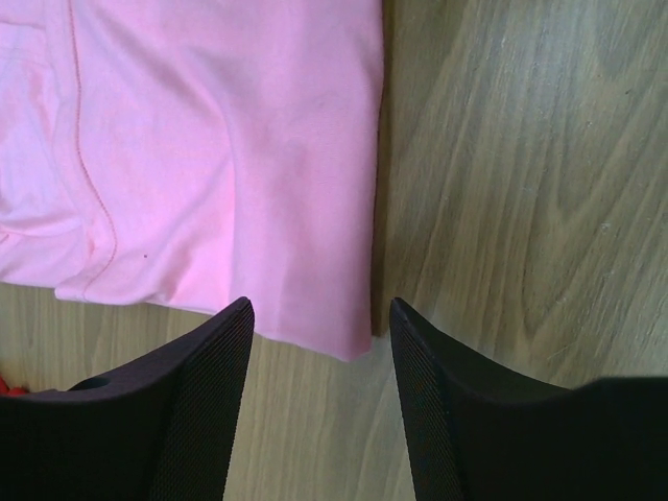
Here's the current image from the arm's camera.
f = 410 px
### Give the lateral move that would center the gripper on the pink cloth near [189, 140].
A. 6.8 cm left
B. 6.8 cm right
A.

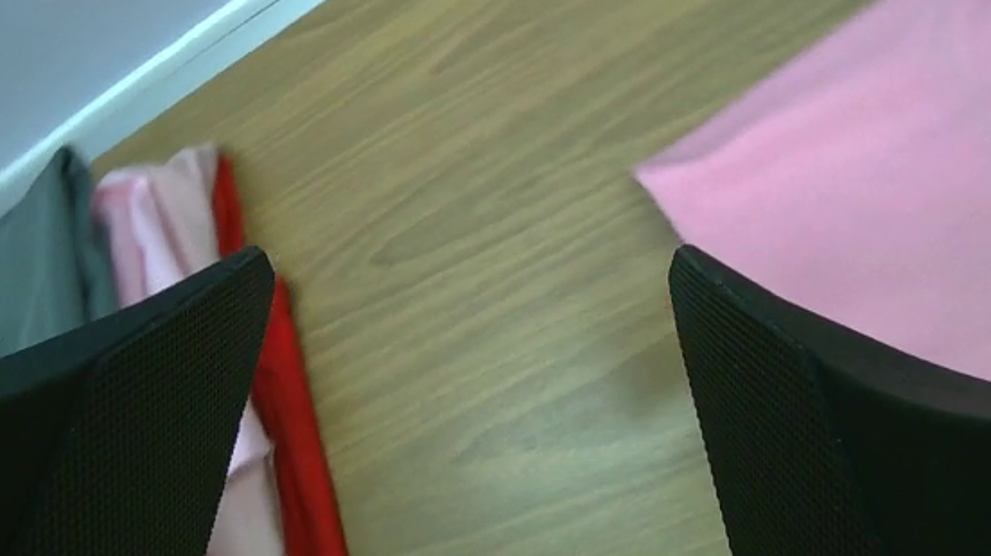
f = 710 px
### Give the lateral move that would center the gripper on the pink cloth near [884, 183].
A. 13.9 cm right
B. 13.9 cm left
A.

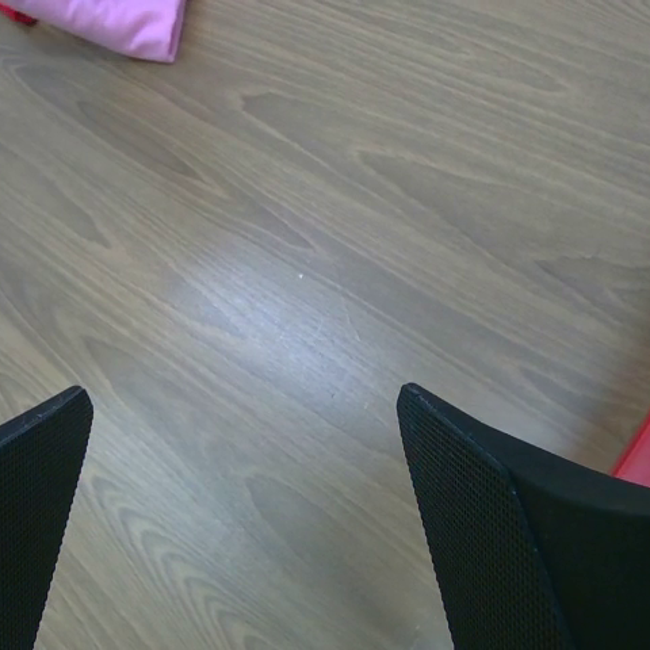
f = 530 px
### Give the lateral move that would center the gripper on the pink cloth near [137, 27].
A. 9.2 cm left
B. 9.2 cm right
A.

